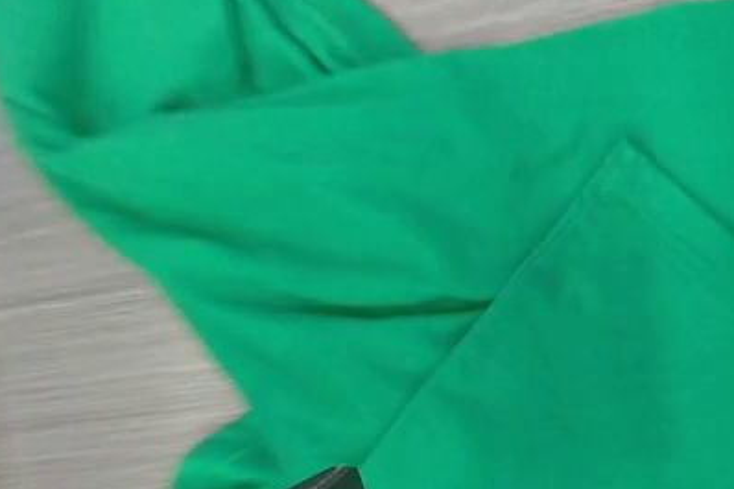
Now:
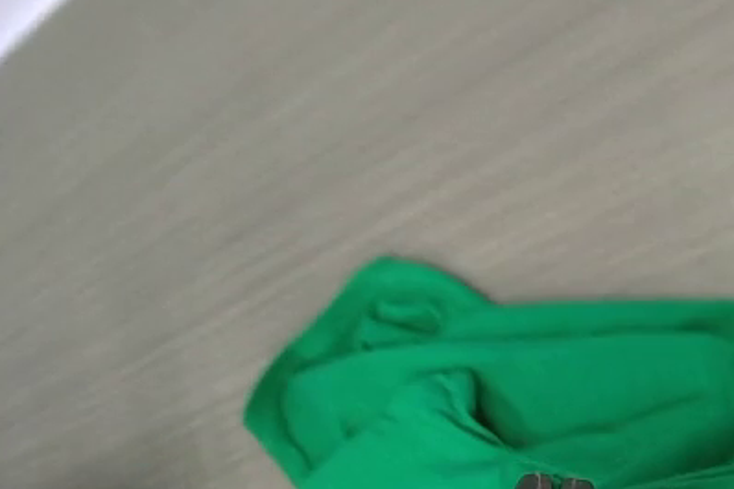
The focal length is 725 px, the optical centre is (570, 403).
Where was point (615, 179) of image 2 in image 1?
out of view
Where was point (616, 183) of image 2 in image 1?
out of view
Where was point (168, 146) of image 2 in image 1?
out of view
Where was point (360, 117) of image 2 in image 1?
out of view
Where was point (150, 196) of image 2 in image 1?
out of view
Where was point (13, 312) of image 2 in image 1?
out of view
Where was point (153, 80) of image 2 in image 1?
out of view
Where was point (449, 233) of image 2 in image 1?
out of view
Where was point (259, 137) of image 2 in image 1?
out of view
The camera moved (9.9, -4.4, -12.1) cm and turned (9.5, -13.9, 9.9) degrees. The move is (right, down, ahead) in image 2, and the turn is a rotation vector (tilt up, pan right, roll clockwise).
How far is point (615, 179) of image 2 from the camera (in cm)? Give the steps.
In image 1: out of view, so can't triangulate
Estimated depth ≈ 40.3 cm
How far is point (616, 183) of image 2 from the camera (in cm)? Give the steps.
In image 1: out of view, so can't triangulate
Estimated depth ≈ 40.2 cm
